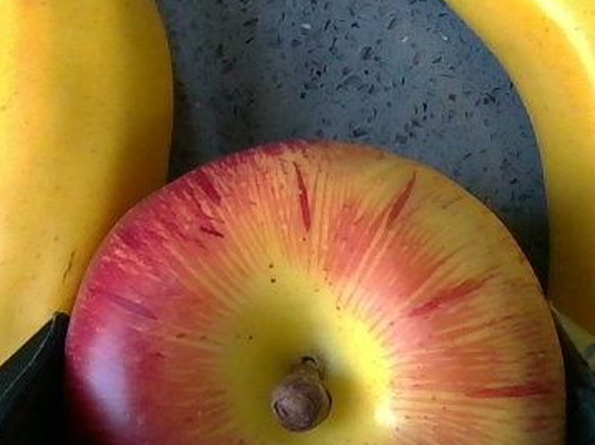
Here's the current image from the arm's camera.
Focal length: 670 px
<question>Which is farther away in this picture, the spot at pixel x=331, y=301 or the spot at pixel x=57, y=311?</question>
<answer>the spot at pixel x=57, y=311</answer>
<question>What's the distance from my viewpoint to the spot at pixel x=213, y=216?</question>
<answer>approx. 3.2in</answer>
<question>Which is at a greater distance from the camera, the spot at pixel x=358, y=309 or the spot at pixel x=40, y=239?</question>
<answer>the spot at pixel x=40, y=239</answer>
<question>How far is the spot at pixel x=218, y=244 to the spot at pixel x=331, y=301?</question>
<answer>approx. 0.6in</answer>
<question>Can you tell how far the spot at pixel x=344, y=283 is from the camera?</question>
<answer>approx. 3.1in</answer>
<question>What's the depth of the spot at pixel x=218, y=244 in this frame?</question>
<answer>approx. 3.2in</answer>
